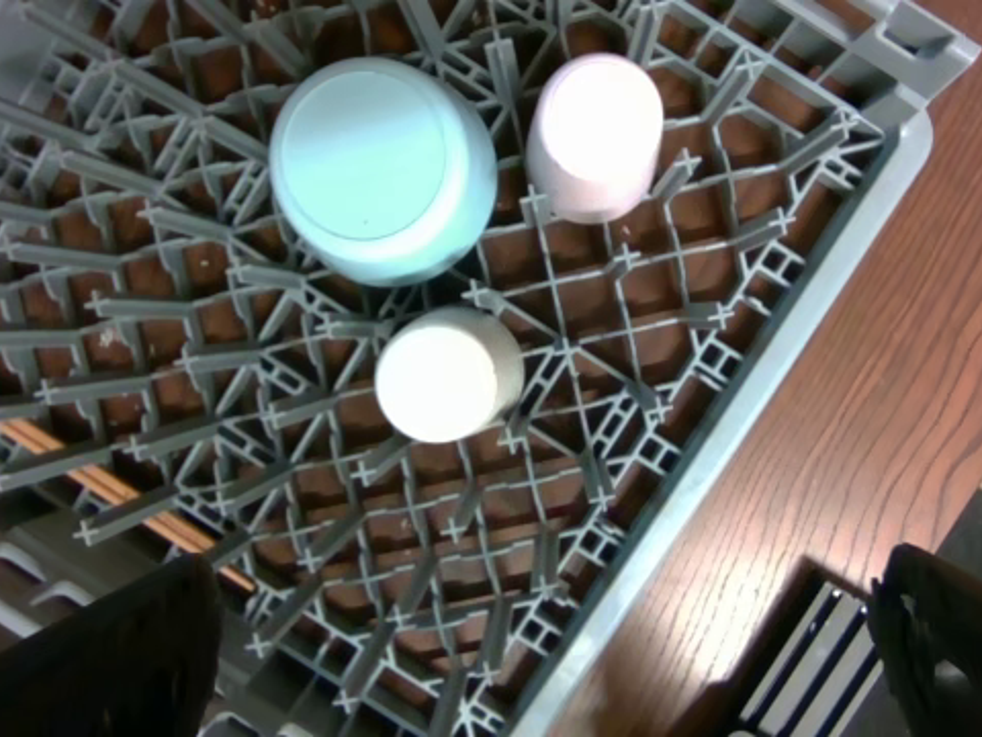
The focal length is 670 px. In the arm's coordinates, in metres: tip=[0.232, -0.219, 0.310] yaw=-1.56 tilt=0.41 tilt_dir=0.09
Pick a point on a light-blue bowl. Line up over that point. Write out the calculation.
Light-blue bowl: at (381, 142)
Where the gripper would land: (556, 410)
Error right in the picture ≈ -0.085 m
Error up in the picture ≈ 0.136 m
Picture right, in the arm's axes = (cos(yaw), sin(yaw)) = (cos(-1.56), sin(-1.56)) = (0.011, -1.000)
Picture up, in the arm's axes = (-sin(yaw), cos(yaw)) = (1.000, 0.011)
Move = error right × picture right + error up × picture up = -0.085 × (0.011, -1.000) + 0.136 × (1.000, 0.011) = (0.135, 0.086) m
Target = tip + move = (0.232, -0.219) + (0.135, 0.086) = (0.367, -0.133) m
Distance to move = √(0.135² + 0.086²) = 0.160 m
Already lined up (within 0.02 m)? 0.160 ≥ 0.02, so no
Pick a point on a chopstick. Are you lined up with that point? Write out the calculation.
Chopstick: at (107, 488)
Where the gripper would land: (556, 410)
Error right in the picture ≈ -0.282 m
Error up in the picture ≈ -0.053 m
Picture right, in the arm's axes = (cos(yaw), sin(yaw)) = (cos(-1.56), sin(-1.56)) = (0.011, -1.000)
Picture up, in the arm's axes = (-sin(yaw), cos(yaw)) = (1.000, 0.011)
Move = error right × picture right + error up × picture up = -0.282 × (0.011, -1.000) + (-0.053) × (1.000, 0.011) = (-0.056, 0.281) m
Target = tip + move = (0.232, -0.219) + (-0.056, 0.281) = (0.176, 0.062) m
Distance to move = √((-0.056)² + 0.281²) = 0.287 m
Lined up (within 0.02 m)? 0.287 ≥ 0.02, so no
